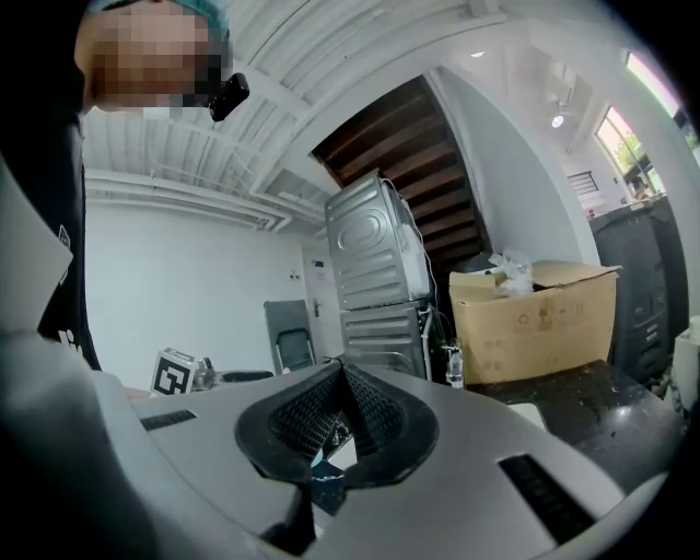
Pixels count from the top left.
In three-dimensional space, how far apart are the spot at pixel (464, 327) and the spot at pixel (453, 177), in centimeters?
162.1 centimeters
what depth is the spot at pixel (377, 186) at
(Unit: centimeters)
92.3 centimeters
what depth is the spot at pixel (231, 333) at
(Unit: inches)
64.5 inches
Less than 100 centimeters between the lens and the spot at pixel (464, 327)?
yep
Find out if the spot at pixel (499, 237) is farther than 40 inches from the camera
yep
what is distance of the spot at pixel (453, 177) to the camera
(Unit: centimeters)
134.7 centimeters
